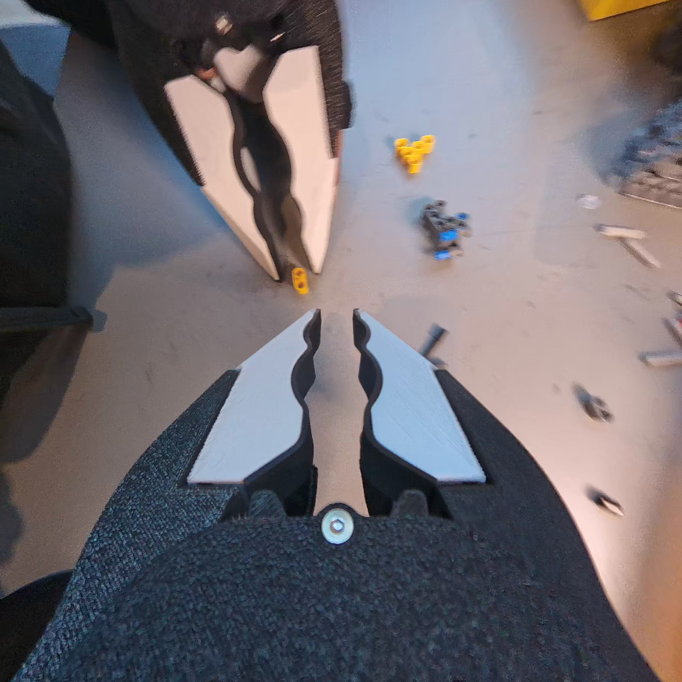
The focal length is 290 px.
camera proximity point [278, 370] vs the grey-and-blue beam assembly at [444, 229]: point [278, 370]
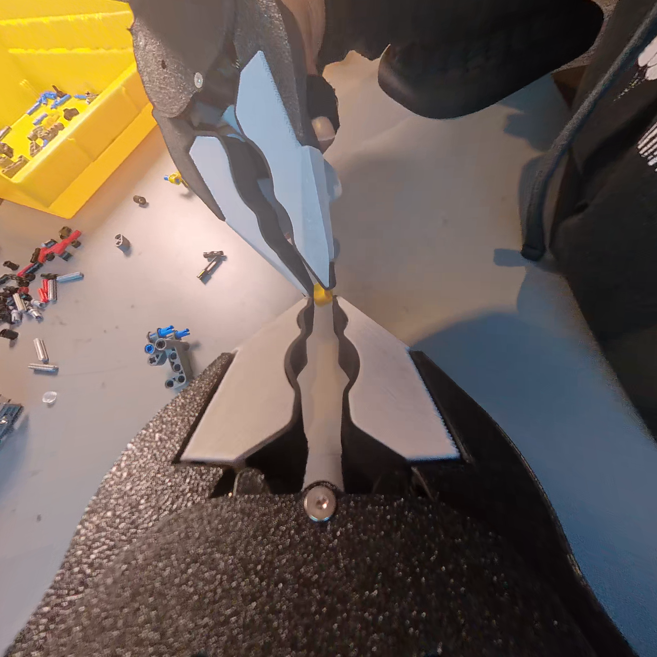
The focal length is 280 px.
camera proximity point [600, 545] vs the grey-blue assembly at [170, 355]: point [600, 545]
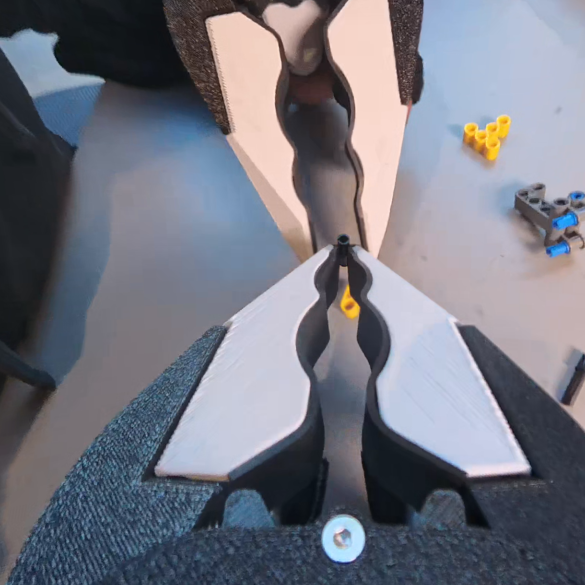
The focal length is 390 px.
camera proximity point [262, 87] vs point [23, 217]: point [262, 87]
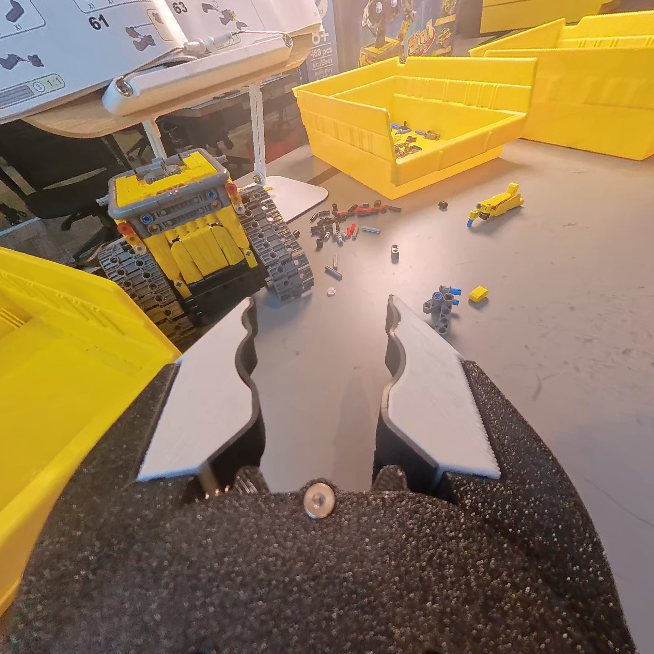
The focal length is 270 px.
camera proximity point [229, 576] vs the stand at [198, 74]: point [229, 576]
